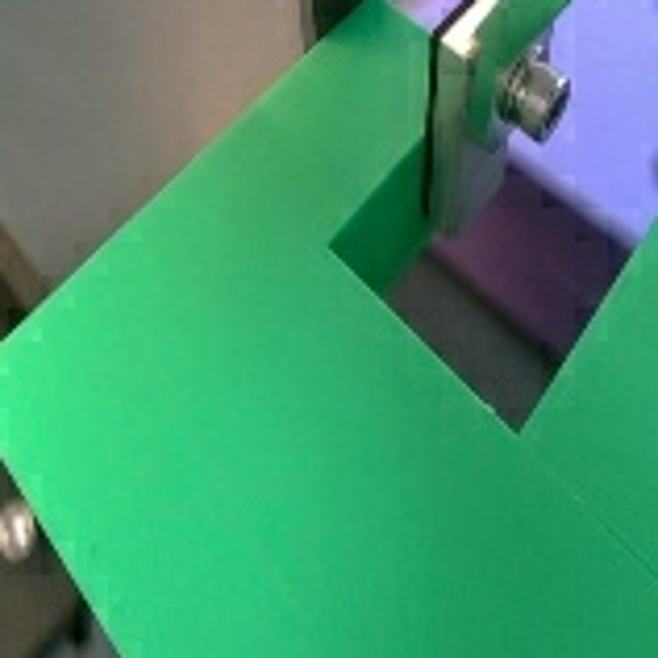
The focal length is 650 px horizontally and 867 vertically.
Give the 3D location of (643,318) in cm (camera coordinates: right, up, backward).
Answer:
(5.3, 0.1, -10.7)

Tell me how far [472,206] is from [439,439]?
0.049 metres

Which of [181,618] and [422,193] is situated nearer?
[181,618]

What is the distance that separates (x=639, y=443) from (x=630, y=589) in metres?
0.017

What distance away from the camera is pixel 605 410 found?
0.333 ft

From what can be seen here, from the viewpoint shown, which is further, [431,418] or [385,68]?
[385,68]

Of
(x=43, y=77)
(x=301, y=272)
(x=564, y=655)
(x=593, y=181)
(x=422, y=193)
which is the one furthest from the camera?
(x=43, y=77)

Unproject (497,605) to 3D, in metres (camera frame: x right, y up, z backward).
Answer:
(0.024, -0.029, -0.092)

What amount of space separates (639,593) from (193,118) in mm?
246

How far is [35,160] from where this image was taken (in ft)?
0.912

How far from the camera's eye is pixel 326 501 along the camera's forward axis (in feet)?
0.328

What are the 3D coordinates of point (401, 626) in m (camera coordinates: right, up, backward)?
(0.010, -0.031, -0.092)

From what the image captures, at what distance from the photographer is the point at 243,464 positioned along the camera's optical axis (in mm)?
103

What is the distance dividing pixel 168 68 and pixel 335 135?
20.6cm

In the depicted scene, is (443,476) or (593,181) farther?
(593,181)

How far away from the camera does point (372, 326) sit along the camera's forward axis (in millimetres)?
110

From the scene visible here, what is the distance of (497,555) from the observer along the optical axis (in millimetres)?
95

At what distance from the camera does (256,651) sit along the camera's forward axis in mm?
93

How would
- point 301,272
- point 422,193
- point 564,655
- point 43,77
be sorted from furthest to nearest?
point 43,77 > point 422,193 > point 301,272 > point 564,655

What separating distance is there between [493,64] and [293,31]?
235 mm

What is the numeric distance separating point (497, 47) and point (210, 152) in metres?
0.058

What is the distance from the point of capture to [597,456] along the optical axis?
0.099 m

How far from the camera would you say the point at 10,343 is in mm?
115
